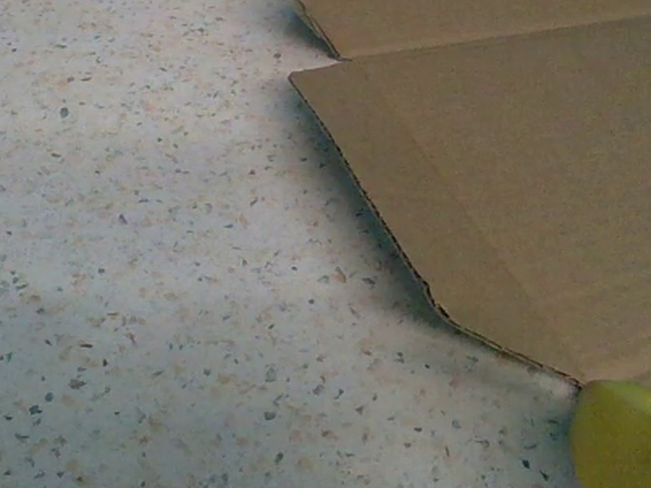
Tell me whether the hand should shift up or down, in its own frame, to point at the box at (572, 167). Move down.
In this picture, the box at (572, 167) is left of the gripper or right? Right, that's it.
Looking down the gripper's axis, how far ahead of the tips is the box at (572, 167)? 6.2 inches or so.
